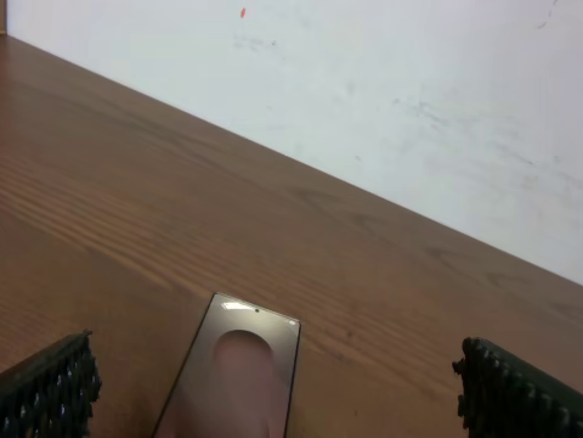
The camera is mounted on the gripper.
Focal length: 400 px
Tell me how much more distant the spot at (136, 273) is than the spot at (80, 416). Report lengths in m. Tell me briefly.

by 0.230 metres

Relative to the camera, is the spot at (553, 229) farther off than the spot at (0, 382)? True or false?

true

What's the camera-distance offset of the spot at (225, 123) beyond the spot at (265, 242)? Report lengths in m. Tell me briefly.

I'd say 0.198 metres.

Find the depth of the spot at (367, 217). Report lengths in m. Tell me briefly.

Close to 0.553 metres.

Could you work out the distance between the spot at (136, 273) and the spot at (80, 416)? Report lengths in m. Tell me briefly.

Around 0.242 metres, point to point.

